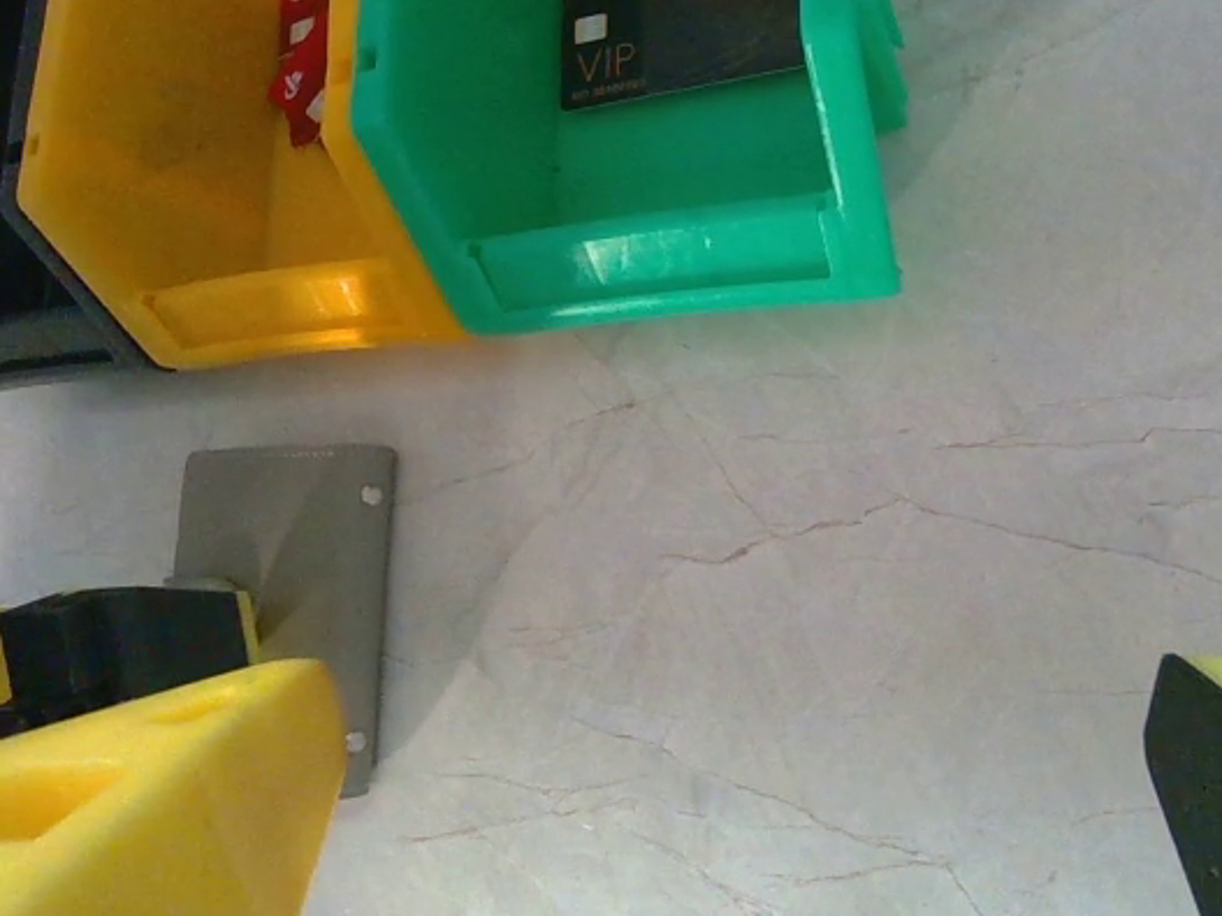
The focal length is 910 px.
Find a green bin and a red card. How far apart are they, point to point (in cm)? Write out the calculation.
Green bin: at (650, 253), depth ≈ 22.3 cm
Red card: at (302, 56), depth ≈ 32.6 cm
Difference in the image plane ≈ 15.9 cm
Depth difference = 32.6 - 22.3 = 10.3 cm
Distance = √(difference in the image plane² + depth difference²) = √(15.9² + 10.3²) = 18.9 cm
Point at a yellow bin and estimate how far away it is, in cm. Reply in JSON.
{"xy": [233, 302], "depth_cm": 27.1}
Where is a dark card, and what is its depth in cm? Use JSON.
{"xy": [685, 24], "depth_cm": 27.4}
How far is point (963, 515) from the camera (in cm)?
22.7
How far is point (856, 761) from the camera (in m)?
0.226
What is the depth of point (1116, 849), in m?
0.203
